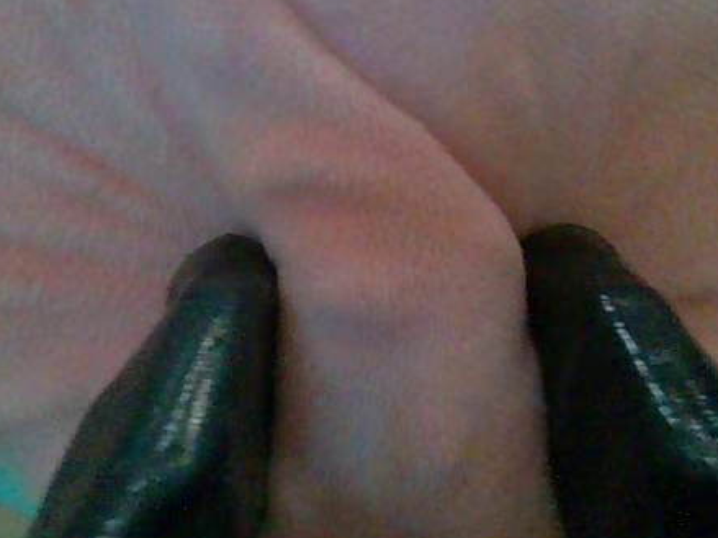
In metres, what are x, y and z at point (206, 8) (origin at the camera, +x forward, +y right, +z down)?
(0.081, -0.019, -0.033)

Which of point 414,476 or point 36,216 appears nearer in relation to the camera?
point 414,476

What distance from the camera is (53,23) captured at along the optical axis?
0.296 feet

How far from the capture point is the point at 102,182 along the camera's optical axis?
0.318 ft

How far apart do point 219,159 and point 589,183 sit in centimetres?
5.3

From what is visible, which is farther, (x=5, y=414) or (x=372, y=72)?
(x=5, y=414)

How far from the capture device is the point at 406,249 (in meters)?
0.078

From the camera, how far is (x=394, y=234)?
0.078 m

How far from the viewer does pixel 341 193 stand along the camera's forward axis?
0.260ft

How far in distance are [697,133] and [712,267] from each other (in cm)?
2.0

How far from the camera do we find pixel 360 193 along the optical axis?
79 millimetres

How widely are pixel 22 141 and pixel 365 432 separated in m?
0.066

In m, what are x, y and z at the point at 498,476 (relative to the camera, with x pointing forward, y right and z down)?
(0.079, 0.016, 0.024)

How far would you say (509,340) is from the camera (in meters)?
0.080

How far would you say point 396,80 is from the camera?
0.084m

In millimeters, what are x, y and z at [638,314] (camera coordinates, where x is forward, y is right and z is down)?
(70, 29, 5)

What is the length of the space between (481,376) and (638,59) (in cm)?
4.8

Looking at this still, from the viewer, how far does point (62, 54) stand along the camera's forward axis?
0.091m

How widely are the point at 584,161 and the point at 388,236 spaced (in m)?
0.034

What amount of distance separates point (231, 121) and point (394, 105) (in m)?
0.021

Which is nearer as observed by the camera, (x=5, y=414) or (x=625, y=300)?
(x=625, y=300)
